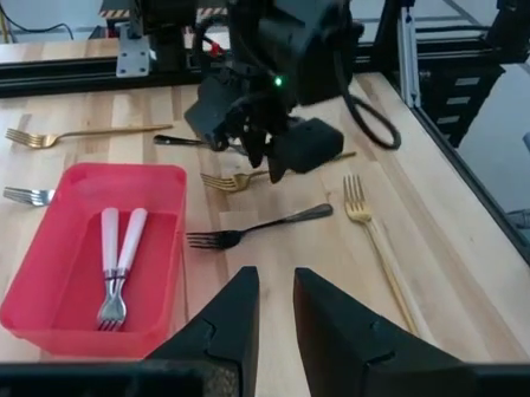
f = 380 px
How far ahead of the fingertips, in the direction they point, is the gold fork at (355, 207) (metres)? 0.334 m
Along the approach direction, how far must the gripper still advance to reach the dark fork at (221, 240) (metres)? 0.286 m
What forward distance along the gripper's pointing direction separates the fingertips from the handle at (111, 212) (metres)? 0.305 m
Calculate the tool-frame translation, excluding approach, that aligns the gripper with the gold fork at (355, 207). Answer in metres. right 0.122 m, down 0.089 m
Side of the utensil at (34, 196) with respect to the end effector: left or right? left
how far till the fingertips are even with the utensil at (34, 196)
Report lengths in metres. 0.328 m
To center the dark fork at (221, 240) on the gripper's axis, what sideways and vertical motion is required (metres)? left 0.033 m, down 0.111 m
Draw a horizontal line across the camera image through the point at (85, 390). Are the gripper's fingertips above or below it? above
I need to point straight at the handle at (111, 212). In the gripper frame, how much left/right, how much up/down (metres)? left 0.156 m, down 0.086 m
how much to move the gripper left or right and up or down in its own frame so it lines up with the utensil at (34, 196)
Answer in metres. left 0.253 m, down 0.075 m
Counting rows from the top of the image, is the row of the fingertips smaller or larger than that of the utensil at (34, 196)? larger
